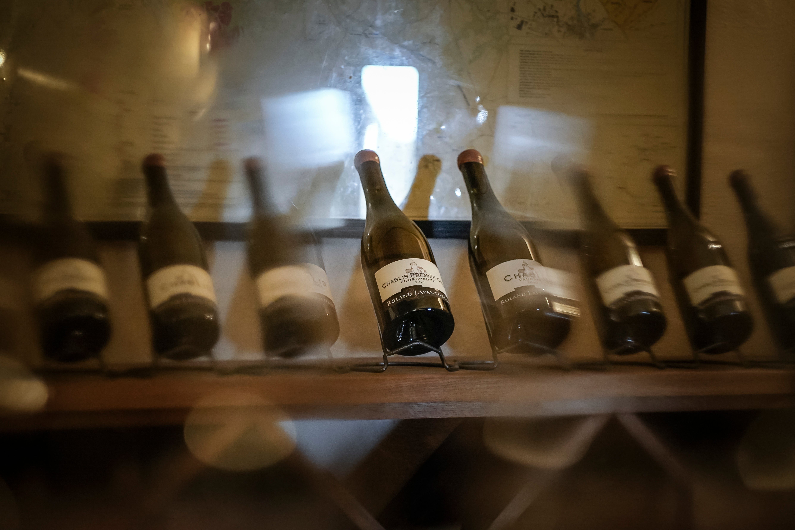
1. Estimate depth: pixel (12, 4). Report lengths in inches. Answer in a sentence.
The z-distance from the camera to pixel (12, 4) is 36 in.
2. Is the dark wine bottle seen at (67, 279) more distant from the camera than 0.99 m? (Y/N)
N
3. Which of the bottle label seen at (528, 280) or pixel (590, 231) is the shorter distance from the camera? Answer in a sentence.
Of the bottle label seen at (528, 280) and pixel (590, 231), the shallower in depth is the bottle label seen at (528, 280).
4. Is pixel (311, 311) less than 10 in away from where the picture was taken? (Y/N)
N
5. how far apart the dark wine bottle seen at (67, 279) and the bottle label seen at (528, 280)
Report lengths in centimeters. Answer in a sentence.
A straight line from the dark wine bottle seen at (67, 279) to the bottle label seen at (528, 280) would be 58 cm long.
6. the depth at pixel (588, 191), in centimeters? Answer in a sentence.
Pixel (588, 191) lies at roughly 103 cm from the camera.
